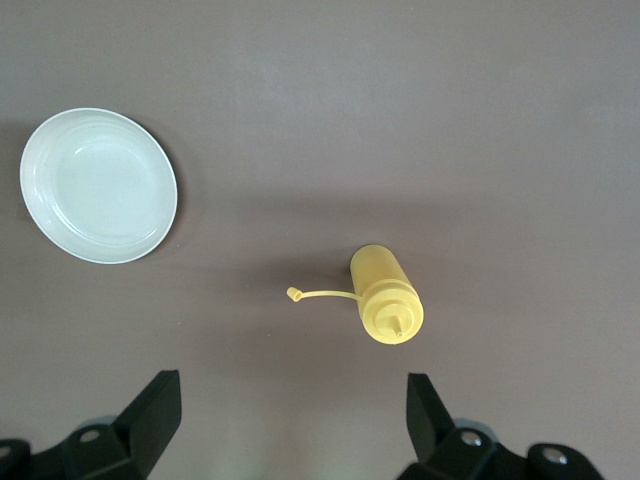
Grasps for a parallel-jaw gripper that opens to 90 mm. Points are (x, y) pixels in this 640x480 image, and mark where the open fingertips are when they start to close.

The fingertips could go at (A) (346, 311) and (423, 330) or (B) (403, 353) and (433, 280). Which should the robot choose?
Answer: A

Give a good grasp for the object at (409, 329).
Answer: [[341, 309], [429, 308]]

